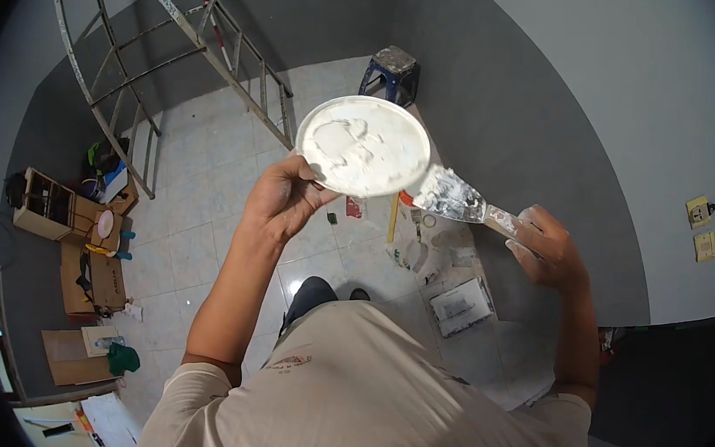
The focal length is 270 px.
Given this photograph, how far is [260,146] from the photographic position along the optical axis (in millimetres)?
1766

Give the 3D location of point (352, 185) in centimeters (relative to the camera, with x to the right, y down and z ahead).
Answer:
(-0.6, -4.7, 32.8)

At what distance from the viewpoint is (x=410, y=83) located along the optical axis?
1.67 meters

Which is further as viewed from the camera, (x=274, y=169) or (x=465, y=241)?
(x=465, y=241)

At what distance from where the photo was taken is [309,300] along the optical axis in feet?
2.70

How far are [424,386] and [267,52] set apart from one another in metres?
2.17

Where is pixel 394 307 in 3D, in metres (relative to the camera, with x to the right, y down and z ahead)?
(0.204, 0.478, 1.456)

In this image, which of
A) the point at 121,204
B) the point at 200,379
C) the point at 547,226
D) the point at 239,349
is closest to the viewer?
the point at 200,379

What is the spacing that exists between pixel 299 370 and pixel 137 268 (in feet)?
6.69

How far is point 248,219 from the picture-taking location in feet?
0.97

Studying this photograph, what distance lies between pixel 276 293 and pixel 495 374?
4.985 ft

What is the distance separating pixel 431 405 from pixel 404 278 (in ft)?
4.34

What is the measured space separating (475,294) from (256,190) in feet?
5.11

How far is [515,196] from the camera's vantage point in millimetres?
1073

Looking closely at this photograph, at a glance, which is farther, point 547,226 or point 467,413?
point 547,226

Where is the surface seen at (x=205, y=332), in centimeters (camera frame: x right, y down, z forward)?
(-21.5, 15.5, 31.2)

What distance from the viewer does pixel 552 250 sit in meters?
0.26

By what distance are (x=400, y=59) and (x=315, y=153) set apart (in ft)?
4.85

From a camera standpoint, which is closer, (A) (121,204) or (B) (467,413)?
(B) (467,413)

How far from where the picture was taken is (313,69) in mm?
1893

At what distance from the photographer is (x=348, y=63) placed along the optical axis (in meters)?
1.87

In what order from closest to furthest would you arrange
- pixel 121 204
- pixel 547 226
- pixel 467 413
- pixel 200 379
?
pixel 467 413, pixel 200 379, pixel 547 226, pixel 121 204

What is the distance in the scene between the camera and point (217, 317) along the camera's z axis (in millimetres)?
309
